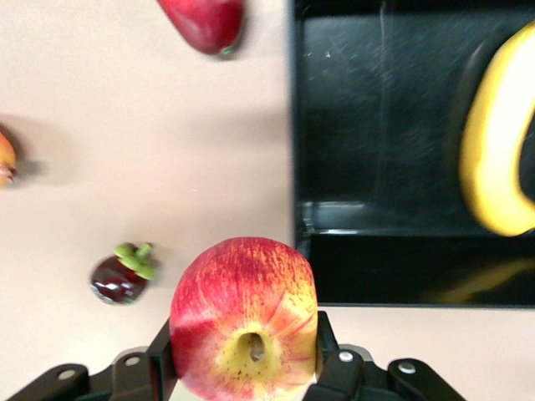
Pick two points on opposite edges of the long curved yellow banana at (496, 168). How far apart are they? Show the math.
Real size ~ 16.4 cm
Edges: (496, 52), (496, 232)
Size in the image = 232 - 52 = 180 px
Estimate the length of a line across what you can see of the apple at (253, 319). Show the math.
Real size ~ 5.9 cm
Edges: (170, 319), (317, 319)
Size in the image = 317 - 170 = 147 px
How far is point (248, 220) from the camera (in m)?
0.352
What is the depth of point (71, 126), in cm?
31.9
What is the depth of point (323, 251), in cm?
32.1
